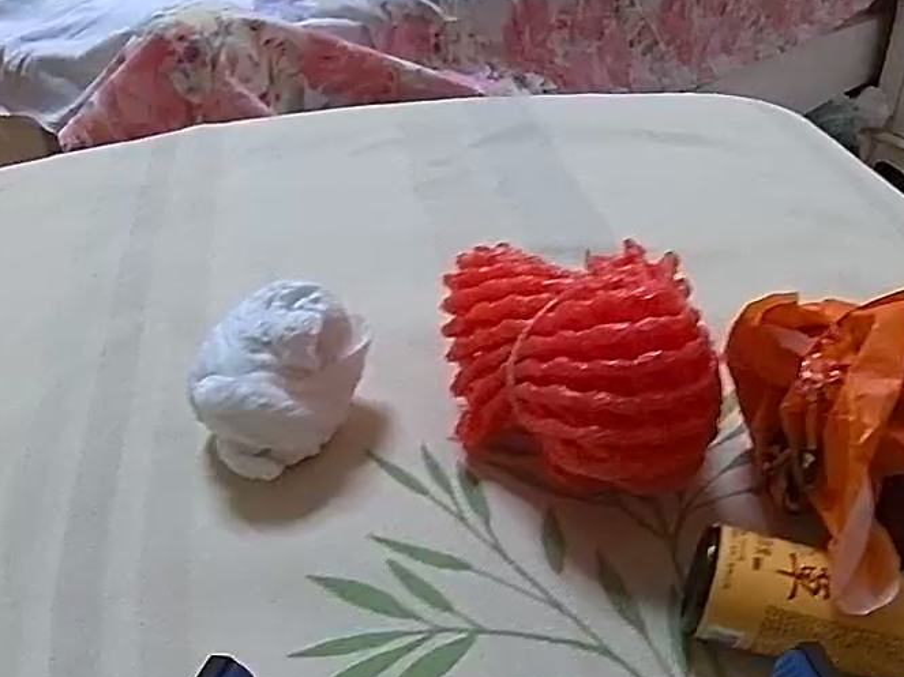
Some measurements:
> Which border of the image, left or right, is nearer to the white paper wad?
left
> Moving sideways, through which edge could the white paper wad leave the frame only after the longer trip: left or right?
right
